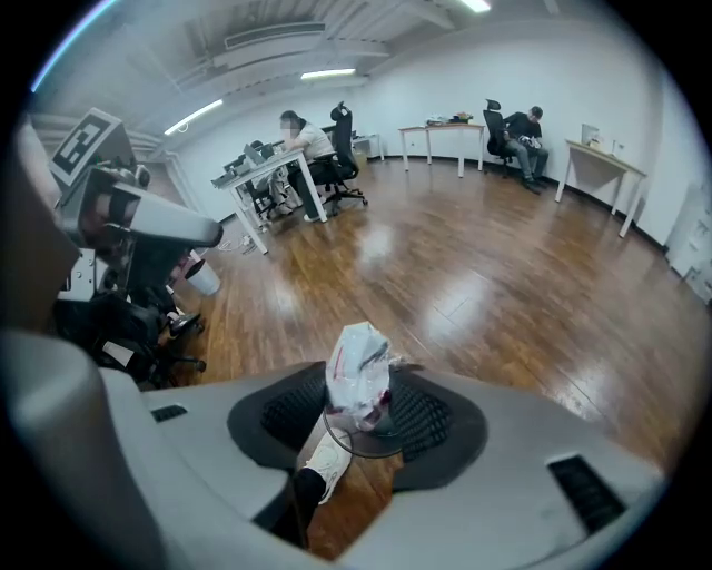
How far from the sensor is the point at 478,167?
2.057 m

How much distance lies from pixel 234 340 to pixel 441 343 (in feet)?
3.617

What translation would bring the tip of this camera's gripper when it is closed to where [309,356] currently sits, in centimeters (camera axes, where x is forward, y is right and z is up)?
(58.8, -21.0, -27.0)

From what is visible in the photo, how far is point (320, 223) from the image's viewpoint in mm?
1692

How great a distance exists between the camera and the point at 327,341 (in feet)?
2.408

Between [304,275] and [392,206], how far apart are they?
3.641 ft

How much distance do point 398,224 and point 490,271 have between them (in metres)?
0.776

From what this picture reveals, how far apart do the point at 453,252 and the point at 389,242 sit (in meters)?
0.429

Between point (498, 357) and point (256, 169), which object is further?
point (256, 169)

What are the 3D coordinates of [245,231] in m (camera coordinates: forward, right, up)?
(2.366, -1.839, 0.850)

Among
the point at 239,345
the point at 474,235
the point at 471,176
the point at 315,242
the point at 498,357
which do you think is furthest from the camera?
the point at 471,176

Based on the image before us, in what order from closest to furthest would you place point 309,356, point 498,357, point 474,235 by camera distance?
point 498,357 → point 309,356 → point 474,235

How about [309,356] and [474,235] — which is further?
[474,235]

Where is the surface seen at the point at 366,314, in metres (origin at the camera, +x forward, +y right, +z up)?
(0.789, 0.036, -0.147)

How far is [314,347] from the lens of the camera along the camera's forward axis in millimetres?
722

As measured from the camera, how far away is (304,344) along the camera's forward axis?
2.437 ft

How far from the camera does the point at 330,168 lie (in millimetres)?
1453

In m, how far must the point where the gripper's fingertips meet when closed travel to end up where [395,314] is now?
0.673

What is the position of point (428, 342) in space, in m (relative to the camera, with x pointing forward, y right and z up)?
(0.623, 0.277, -0.234)

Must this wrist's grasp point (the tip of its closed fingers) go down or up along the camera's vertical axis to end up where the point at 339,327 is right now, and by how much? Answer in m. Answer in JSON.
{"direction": "down", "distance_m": 0.153}

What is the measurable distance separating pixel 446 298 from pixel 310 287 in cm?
75.9

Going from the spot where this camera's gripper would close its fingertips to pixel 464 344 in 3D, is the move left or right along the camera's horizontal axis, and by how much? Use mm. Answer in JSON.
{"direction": "right", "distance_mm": 418}

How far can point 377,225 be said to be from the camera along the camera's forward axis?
4.489 feet

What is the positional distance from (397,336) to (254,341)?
75.6cm

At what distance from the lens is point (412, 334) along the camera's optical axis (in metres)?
0.666

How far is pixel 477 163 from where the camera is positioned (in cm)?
233.4

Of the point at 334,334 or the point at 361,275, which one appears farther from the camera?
the point at 361,275
